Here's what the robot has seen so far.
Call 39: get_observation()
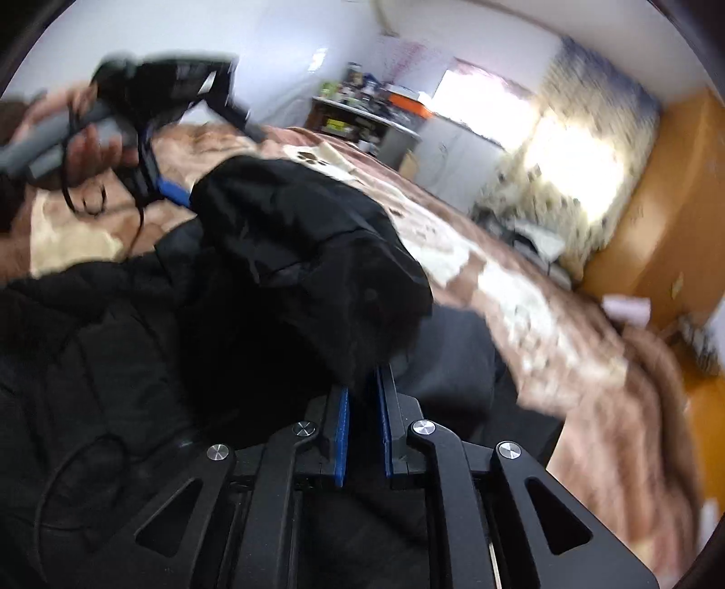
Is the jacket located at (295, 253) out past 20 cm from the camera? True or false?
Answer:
false
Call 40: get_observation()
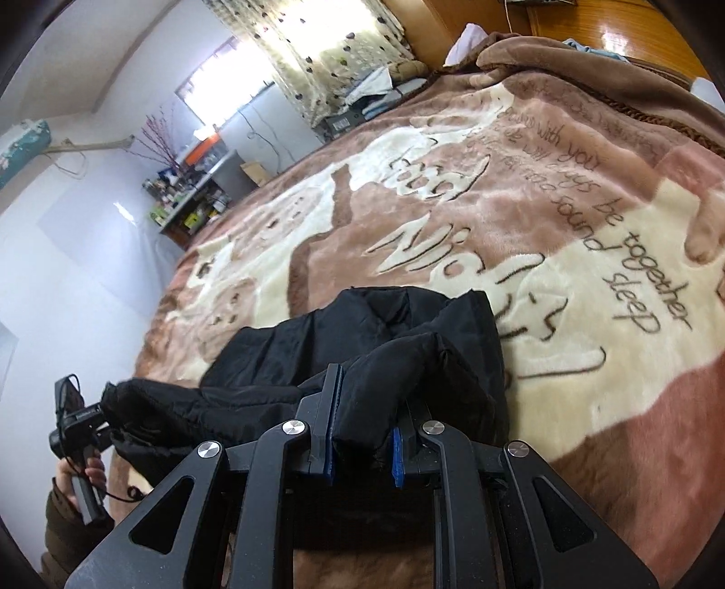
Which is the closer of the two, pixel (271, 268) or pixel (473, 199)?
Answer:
pixel (473, 199)
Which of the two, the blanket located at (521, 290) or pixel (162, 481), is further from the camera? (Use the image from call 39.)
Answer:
the blanket located at (521, 290)
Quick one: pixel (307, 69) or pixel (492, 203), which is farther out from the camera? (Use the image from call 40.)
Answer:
pixel (307, 69)
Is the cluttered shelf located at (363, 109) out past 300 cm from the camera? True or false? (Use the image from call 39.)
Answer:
false
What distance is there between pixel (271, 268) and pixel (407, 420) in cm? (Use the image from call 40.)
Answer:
~64.4 cm
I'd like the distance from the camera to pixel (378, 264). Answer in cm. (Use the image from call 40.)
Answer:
~47.2 cm
